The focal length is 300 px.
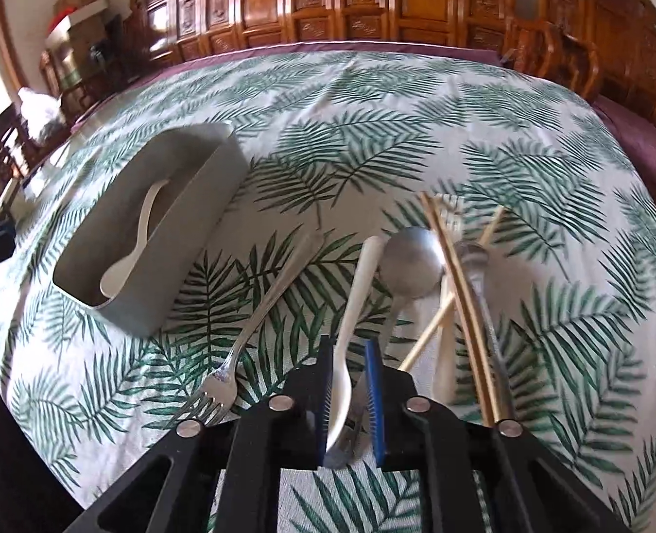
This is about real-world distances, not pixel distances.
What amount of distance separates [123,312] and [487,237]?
267 millimetres

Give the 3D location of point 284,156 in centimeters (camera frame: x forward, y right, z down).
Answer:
(30.1, -4.8, -11.7)

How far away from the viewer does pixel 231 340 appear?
0.627 ft

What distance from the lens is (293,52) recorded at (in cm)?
90.5

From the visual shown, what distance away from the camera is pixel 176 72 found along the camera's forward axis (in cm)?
108.9

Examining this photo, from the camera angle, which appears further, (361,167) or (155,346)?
(361,167)

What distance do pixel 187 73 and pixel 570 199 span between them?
34.42 inches

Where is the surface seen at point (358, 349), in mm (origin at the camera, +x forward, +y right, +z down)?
(178, 19, 51)

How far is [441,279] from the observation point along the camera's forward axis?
0.632 feet

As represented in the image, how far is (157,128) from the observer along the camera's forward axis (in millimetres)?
419

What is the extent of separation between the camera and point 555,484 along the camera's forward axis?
0.128 feet

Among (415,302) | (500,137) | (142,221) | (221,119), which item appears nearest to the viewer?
(415,302)

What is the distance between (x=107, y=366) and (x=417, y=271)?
0.837ft

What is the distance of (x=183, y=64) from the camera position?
3.851 feet

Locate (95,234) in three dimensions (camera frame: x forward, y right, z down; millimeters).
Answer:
(228, -229, -32)

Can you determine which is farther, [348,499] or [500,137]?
[500,137]

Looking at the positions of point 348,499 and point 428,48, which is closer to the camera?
point 348,499

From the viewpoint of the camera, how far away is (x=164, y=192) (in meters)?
0.296

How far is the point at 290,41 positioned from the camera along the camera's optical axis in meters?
1.051

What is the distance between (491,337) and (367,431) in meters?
0.094

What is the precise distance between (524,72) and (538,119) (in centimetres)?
52.1

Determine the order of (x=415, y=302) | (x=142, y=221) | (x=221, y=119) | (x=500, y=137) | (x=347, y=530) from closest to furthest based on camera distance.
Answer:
(x=347, y=530) < (x=415, y=302) < (x=142, y=221) < (x=500, y=137) < (x=221, y=119)

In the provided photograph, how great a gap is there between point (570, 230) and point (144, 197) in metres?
0.436
